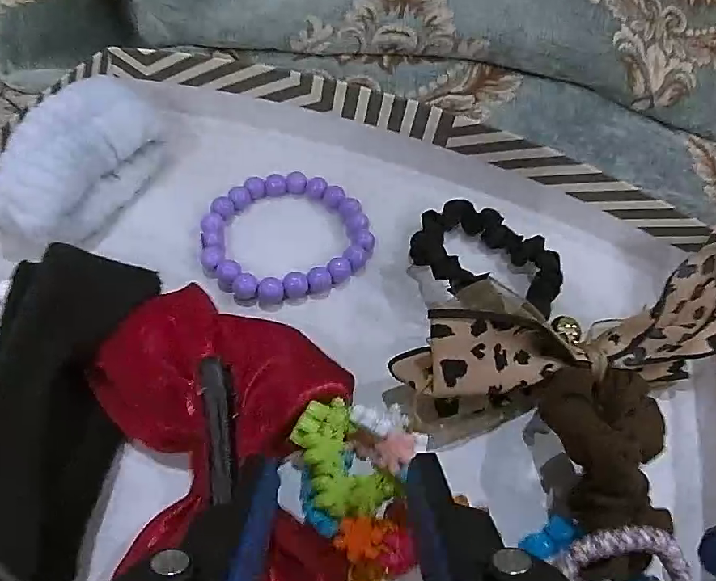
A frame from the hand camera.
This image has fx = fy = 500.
Operator: From this vantage point, how far off is the shallow tray at pixel (514, 144), in centimeters? Roughly is fine.
Robot: 21
Operator: Is the black headband at pixel (20, 397) in front of the black scrunchie at pixel (512, 244), as seen from the camera? (Y/N)
Robot: Y
Operator: Estimate the distance from the camera to the red scrunchie at pixel (214, 364). Answer in centimeters. Roughly is fine.
Robot: 13
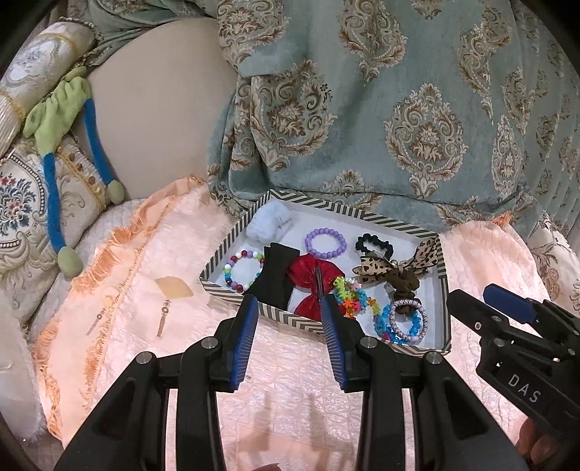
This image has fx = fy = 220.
Operator: From this vantage point, how far off is the beige card at pixel (174, 286), in centimeters? Roughly is fine.
Robot: 30
Operator: Is the patterned teal blanket at pixel (399, 109) in front of the leopard bow at pixel (399, 265), as seen from the camera? (Y/N)
Robot: N
Operator: Estimate the distance from the camera to the black bow at pixel (276, 272). Answer in centimeters. Roughly is fine.
Robot: 28
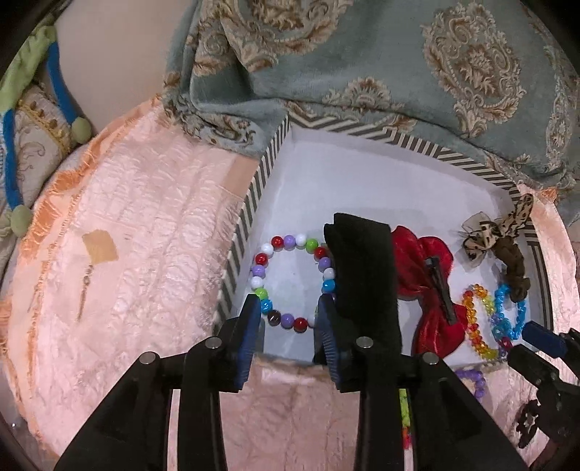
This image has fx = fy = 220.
Operator: From this vantage point, how far off is the cloth at pixel (144, 236), in centimeters? Roughly is fine.
Robot: 18
Operator: Is the point at (268, 137) in front of the point at (201, 303), as seen from the camera? (Y/N)
Robot: N
Operator: Estimate the distance from the camera to the point at (304, 250). Answer in centimeters. Roughly is fine.
Robot: 17
